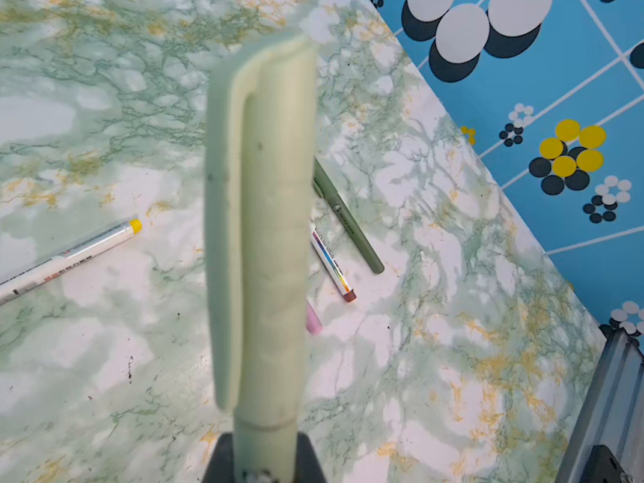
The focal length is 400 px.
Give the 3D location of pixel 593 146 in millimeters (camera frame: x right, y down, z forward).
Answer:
(342, -117, 585)

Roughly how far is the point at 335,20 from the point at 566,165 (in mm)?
362

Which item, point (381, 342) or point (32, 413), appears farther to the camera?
point (381, 342)

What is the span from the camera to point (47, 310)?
0.211m

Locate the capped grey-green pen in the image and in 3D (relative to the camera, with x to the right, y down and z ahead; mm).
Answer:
(352, 223), at (25, -17, 385)

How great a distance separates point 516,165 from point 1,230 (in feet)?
2.098

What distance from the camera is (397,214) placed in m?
0.447

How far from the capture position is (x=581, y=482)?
435mm

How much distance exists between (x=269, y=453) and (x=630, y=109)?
641 mm

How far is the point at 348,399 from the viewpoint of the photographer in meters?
0.316

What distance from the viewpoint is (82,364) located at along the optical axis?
0.699 feet

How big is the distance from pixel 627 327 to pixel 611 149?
0.757 feet

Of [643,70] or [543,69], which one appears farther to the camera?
[543,69]

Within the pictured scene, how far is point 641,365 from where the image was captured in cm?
61.8

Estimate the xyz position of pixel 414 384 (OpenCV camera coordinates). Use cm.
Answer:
(7.4, 11.2, 36.2)

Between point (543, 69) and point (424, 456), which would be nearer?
point (424, 456)

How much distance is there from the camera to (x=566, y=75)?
0.583 metres

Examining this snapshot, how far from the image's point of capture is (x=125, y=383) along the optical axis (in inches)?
8.80
